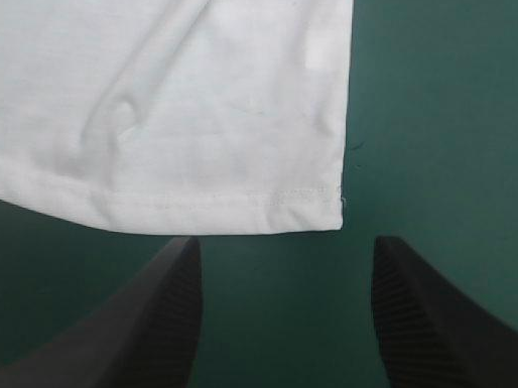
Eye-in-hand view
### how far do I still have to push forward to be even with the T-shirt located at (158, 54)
The T-shirt located at (158, 54) is 16.4 cm ahead.

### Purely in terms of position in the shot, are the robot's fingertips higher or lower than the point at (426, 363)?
The robot's fingertips are higher in the shot.

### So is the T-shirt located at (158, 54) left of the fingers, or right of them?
Left, no doubt.

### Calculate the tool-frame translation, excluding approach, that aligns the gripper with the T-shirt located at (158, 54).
Move 6.5 cm left and 2.2 cm up.

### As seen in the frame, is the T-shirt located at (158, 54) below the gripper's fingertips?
No.

